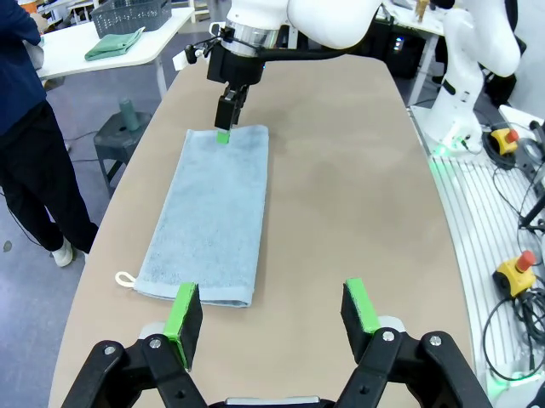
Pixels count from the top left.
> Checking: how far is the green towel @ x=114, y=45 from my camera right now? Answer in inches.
About 33.1 inches.
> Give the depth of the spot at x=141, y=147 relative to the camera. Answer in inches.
About 23.0 inches.
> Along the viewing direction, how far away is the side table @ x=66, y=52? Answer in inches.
About 37.5 inches.
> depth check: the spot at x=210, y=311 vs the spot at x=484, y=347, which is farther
The spot at x=484, y=347.
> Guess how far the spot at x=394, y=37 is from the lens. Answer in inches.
About 85.6 inches.
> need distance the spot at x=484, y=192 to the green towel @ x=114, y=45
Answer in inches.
About 49.0 inches.
